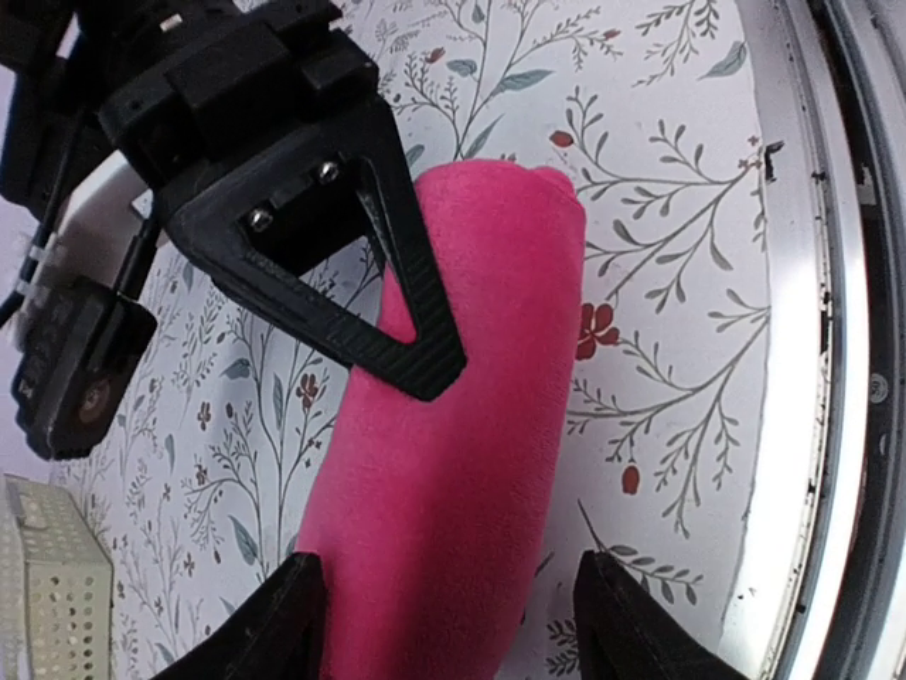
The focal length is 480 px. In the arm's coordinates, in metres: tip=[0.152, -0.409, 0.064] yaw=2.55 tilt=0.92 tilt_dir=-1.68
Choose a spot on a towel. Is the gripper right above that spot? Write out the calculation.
Towel: pixel (426, 513)
Where the gripper would land: (482, 568)
Offset right in the image ~ -0.007 m
Offset up in the image ~ 0.014 m
Image right, in the arm's axes = (cos(yaw), sin(yaw)) = (cos(2.55), sin(2.55)) = (-0.830, 0.558)
Image up, in the arm's axes = (-sin(yaw), cos(yaw)) = (-0.558, -0.830)
Move = offset right * image right + offset up * image up = -0.007 * (-0.830, 0.558) + 0.014 * (-0.558, -0.830) = (-0.002, -0.016) m
New position = tip + move = (0.152, -0.409) + (-0.002, -0.016) = (0.150, -0.425) m
Distance to move = sqrt((-0.002)**2 + (-0.016)**2) = 0.016 m
Lined up (within 0.02 m)? 0.016 < 0.02, so yes
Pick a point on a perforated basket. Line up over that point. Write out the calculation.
Perforated basket: pixel (54, 567)
Where the gripper would land: (482, 568)
Offset right in the image ~ -0.358 m
Offset up in the image ~ -0.067 m
Image right, in the arm's axes = (cos(yaw), sin(yaw)) = (cos(2.55), sin(2.55)) = (-0.830, 0.558)
Image up, in the arm's axes = (-sin(yaw), cos(yaw)) = (-0.558, -0.830)
Move = offset right * image right + offset up * image up = -0.358 * (-0.830, 0.558) + (-0.067) * (-0.558, -0.830) = (0.335, -0.144) m
New position = tip + move = (0.152, -0.409) + (0.335, -0.144) = (0.487, -0.553) m
Distance to move = sqrt(0.335**2 + (-0.144)**2) = 0.365 m
Lined up before the move (within 0.02 m)? 0.365 >= 0.02, so no
